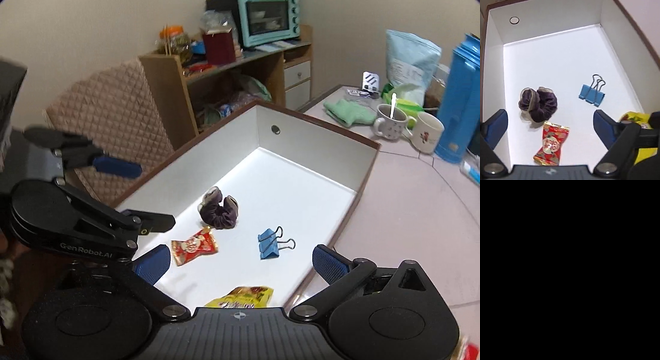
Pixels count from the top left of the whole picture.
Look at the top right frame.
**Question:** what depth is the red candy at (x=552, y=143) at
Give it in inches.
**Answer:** 11.4 inches

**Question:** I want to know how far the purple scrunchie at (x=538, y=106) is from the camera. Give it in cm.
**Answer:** 29.8 centimetres

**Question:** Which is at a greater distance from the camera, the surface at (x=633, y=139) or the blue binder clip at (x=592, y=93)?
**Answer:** the blue binder clip at (x=592, y=93)

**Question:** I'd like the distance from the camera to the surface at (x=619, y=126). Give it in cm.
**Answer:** 11.0 centimetres

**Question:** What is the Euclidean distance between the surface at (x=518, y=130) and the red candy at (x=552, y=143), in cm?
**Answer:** 6.8 centimetres

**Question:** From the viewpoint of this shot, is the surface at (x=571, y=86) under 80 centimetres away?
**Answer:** yep

